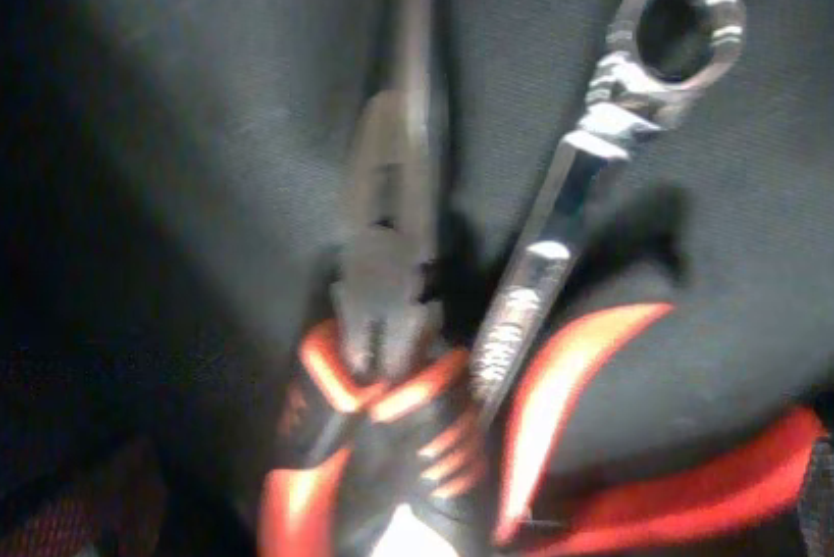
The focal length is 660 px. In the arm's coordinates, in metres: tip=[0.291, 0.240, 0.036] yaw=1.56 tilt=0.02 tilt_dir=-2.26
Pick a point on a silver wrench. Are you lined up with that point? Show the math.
Silver wrench: pixel (637, 105)
Spot straight below the gripper: (482, 321)
Offset right in the image ~ 0.025 m
Offset up in the image ~ 0.045 m
Image right, in the arm's axes = (cos(yaw), sin(yaw)) = (cos(1.56), sin(1.56)) = (0.011, 1.000)
Image up, in the arm's axes = (-sin(yaw), cos(yaw)) = (-1.000, 0.011)
Move = offset right * image right + offset up * image up = 0.025 * (0.011, 1.000) + 0.045 * (-1.000, 0.011) = (-0.045, 0.025) m
Target = tip + move = (0.291, 0.240) + (-0.045, 0.025) = (0.246, 0.265) m
Distance to move = sqrt((-0.045)**2 + 0.025**2) = 0.051 m
Lined up (within 0.02 m)? 0.051 >= 0.02, so no
